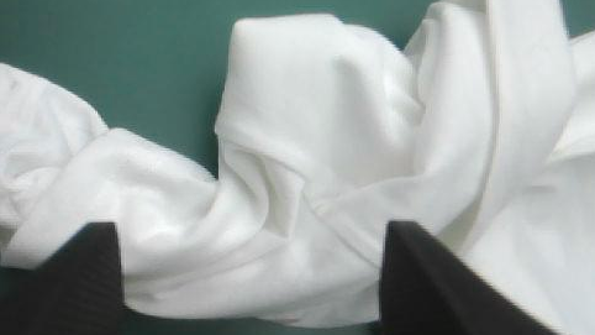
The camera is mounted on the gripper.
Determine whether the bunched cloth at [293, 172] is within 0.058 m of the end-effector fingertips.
no
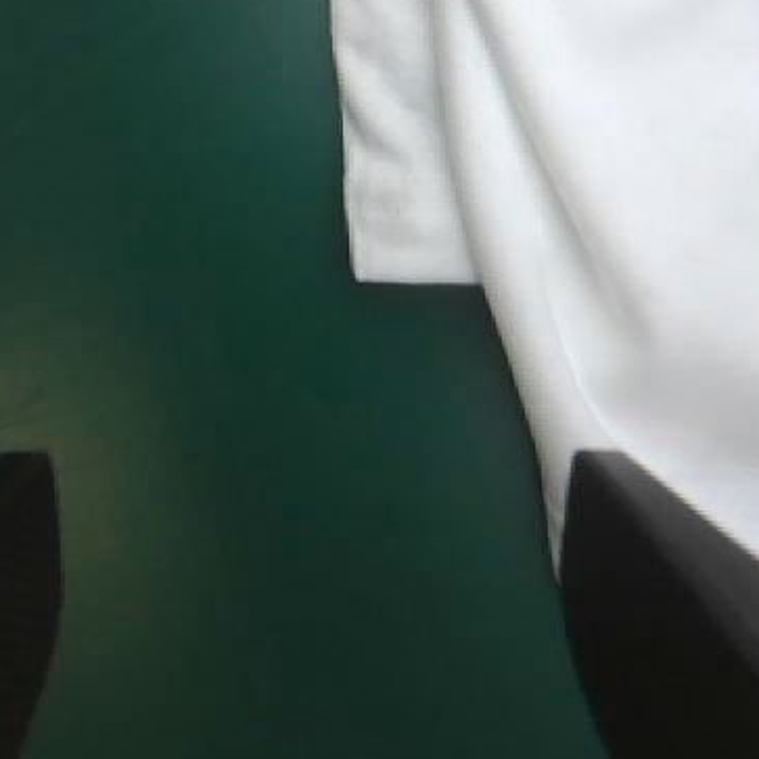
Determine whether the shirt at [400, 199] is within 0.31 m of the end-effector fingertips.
yes
